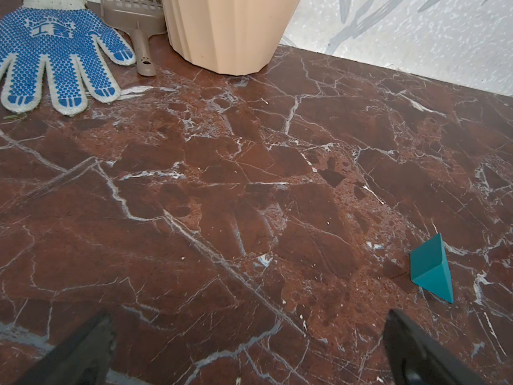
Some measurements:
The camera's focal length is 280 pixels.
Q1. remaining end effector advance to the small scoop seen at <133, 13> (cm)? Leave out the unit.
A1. 35.6

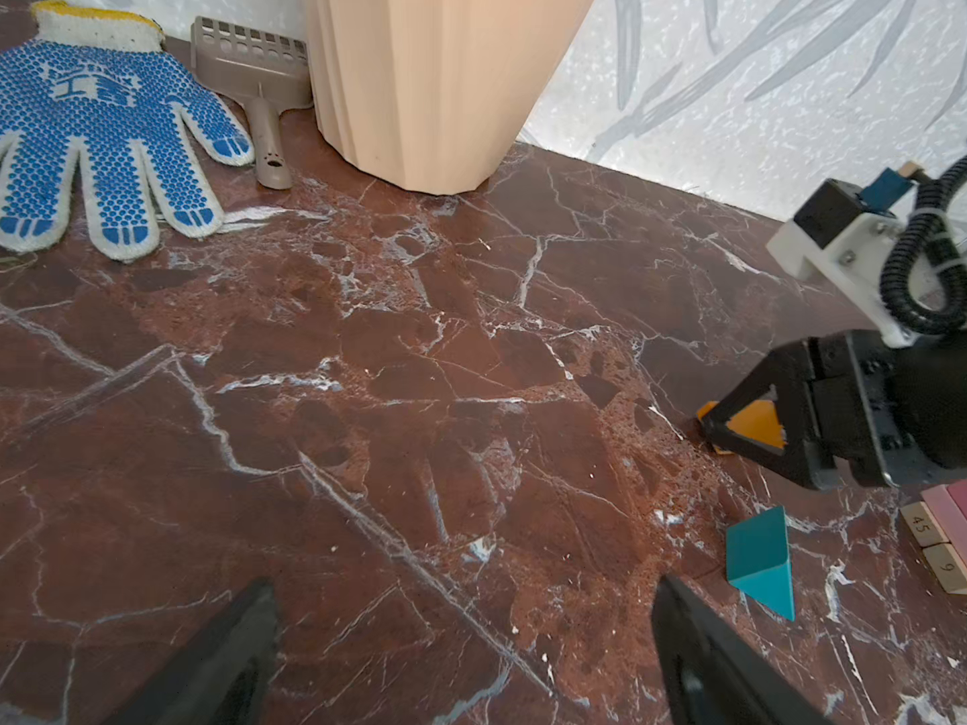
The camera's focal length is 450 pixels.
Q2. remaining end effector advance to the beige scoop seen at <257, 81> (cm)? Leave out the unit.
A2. 31.8

